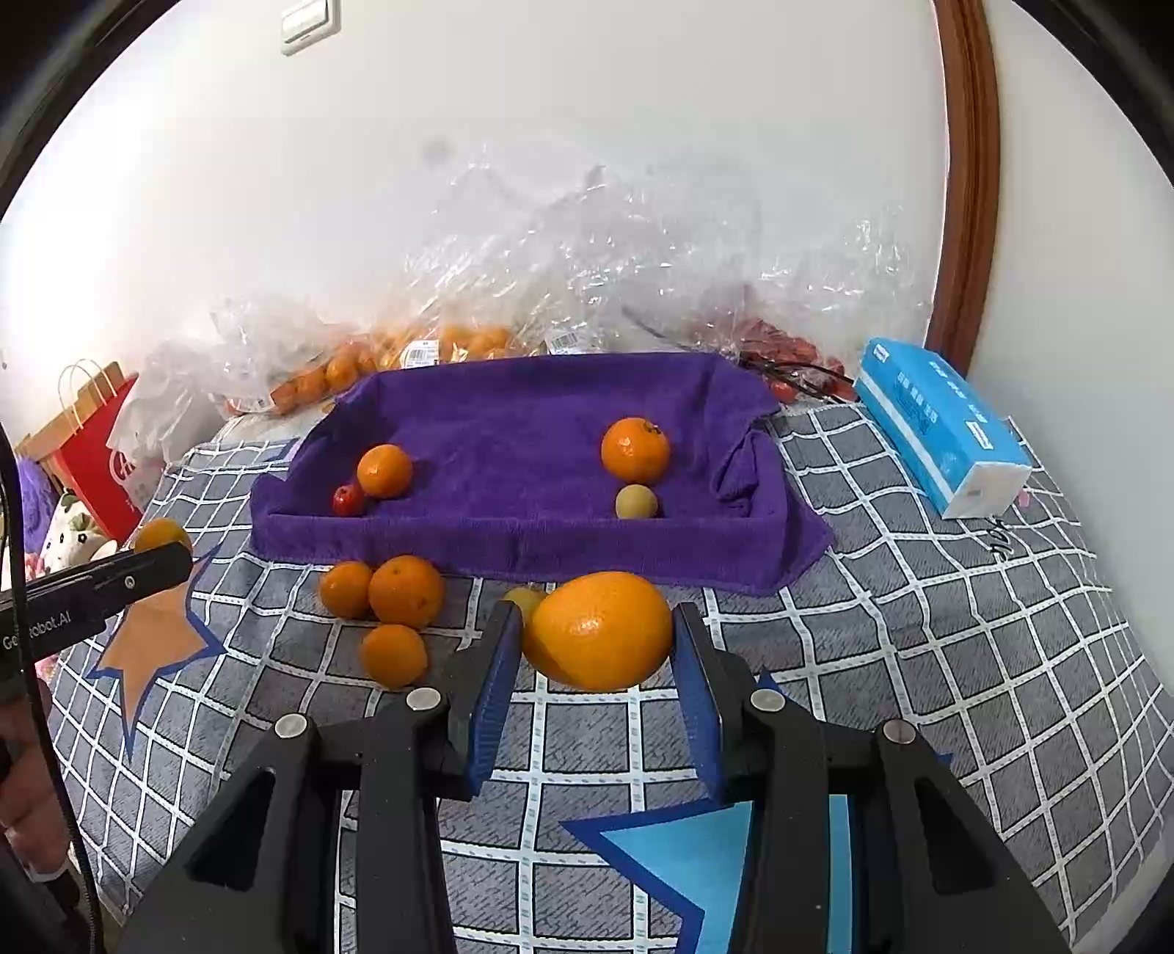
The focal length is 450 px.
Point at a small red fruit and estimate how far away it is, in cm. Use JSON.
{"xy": [348, 501], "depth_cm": 28.3}
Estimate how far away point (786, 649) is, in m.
0.19
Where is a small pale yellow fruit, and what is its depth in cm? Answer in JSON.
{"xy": [637, 501], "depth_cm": 25.9}
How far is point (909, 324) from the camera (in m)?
0.41
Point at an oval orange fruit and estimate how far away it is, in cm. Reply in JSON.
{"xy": [633, 452], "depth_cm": 27.7}
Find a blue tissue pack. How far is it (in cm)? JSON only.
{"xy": [960, 452], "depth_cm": 22.3}
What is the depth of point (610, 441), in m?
0.28
